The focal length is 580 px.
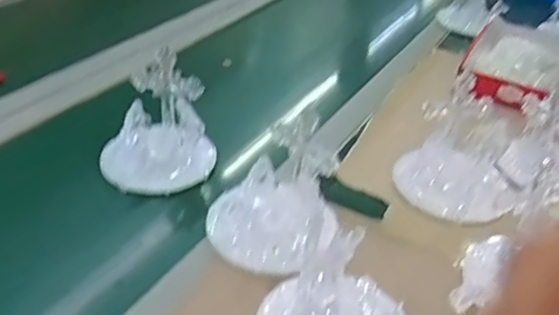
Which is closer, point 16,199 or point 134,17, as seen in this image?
point 16,199

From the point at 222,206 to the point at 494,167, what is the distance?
1.104 feet

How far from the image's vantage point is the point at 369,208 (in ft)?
2.144

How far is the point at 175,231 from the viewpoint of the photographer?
69.1 cm

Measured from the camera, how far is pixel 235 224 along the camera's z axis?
573 mm

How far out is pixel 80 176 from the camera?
670 millimetres

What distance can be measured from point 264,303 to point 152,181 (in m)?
0.221

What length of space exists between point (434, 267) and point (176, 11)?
1.185m

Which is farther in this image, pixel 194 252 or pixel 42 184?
pixel 42 184

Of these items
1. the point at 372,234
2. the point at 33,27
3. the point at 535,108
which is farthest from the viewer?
the point at 33,27

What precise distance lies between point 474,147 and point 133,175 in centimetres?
38.9

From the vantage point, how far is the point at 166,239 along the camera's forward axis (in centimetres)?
68.8

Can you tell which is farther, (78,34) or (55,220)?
(78,34)

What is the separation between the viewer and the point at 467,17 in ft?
3.683

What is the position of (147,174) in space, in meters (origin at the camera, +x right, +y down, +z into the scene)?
(-0.149, 0.019, 0.658)

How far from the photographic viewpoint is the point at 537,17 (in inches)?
53.34

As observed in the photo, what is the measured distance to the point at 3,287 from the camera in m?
0.629

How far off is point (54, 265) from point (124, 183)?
0.397 ft

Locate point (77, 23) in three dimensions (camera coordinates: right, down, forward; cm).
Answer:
(-52.3, -34.6, 151.4)

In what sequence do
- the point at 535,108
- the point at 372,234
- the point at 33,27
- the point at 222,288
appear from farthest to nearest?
the point at 33,27
the point at 535,108
the point at 372,234
the point at 222,288

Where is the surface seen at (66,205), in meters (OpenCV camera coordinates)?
(-0.243, 0.054, 0.664)

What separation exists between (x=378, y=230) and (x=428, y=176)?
0.369ft

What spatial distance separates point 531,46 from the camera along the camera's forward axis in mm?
960
